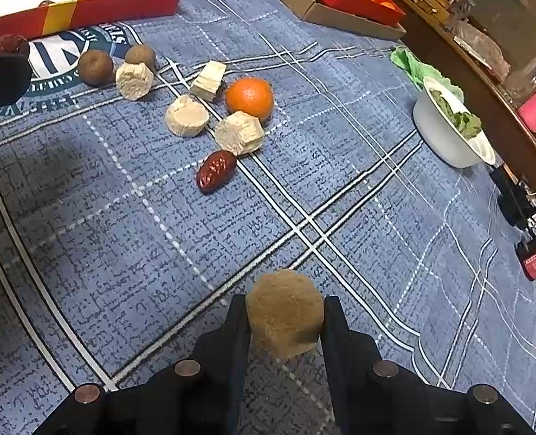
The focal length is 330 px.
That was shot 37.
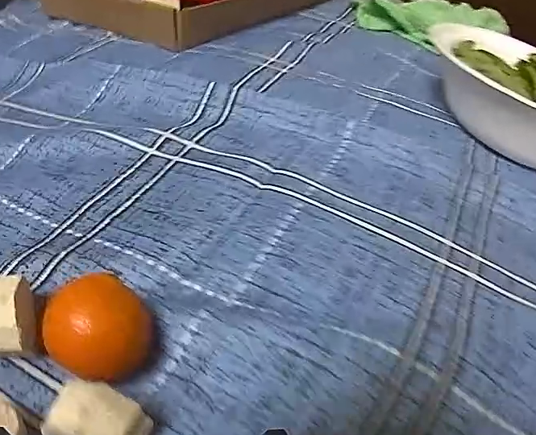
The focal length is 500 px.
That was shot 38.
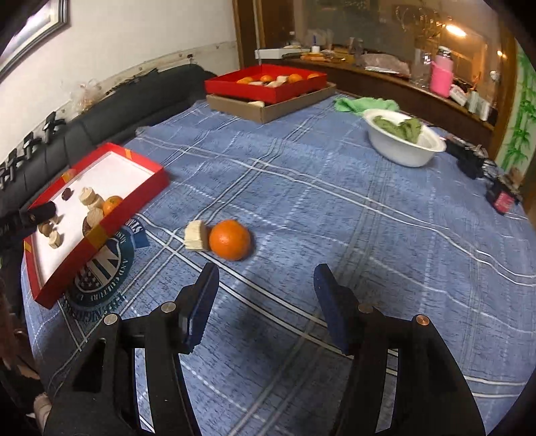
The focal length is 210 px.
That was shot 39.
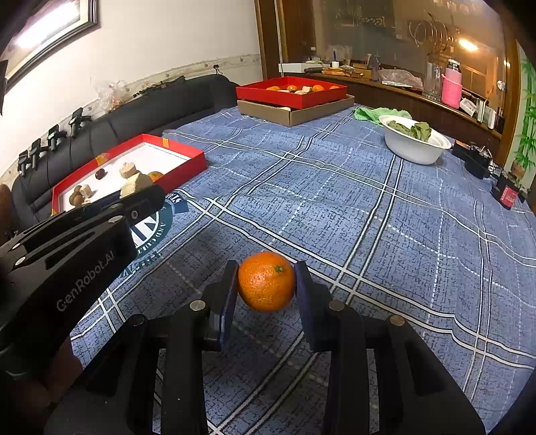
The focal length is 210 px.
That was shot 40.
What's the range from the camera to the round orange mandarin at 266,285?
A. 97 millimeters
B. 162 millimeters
A. 97 millimeters
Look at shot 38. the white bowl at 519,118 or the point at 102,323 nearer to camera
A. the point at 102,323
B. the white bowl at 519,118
A. the point at 102,323
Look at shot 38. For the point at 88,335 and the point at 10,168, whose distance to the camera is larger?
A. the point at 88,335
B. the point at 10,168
B. the point at 10,168
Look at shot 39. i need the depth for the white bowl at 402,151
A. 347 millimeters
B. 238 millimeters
B. 238 millimeters
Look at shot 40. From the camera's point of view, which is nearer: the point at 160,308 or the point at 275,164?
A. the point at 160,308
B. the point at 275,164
A. the point at 160,308
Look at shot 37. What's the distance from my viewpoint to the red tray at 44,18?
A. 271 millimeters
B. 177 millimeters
B. 177 millimeters
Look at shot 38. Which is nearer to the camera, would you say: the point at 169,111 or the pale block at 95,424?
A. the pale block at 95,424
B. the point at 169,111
A. the pale block at 95,424
